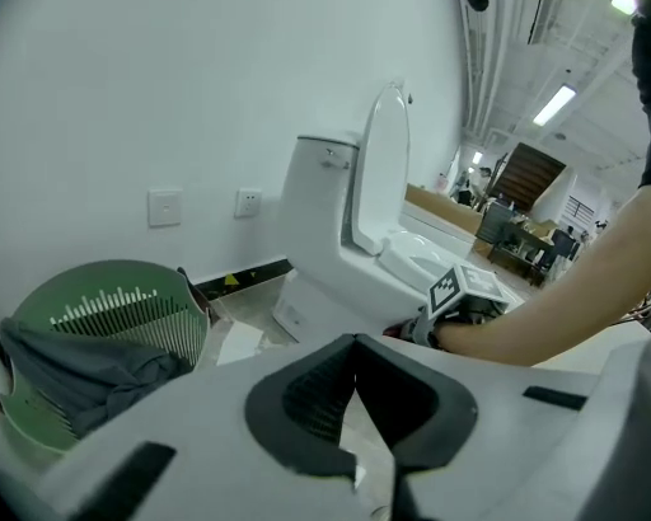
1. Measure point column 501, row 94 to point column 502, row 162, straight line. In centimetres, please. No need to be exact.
184 centimetres.
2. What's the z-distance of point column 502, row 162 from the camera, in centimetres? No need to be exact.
295 centimetres.
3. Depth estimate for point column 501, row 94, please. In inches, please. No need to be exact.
65 inches.
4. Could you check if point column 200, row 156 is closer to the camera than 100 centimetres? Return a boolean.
True
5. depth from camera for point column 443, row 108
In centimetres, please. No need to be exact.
149 centimetres.
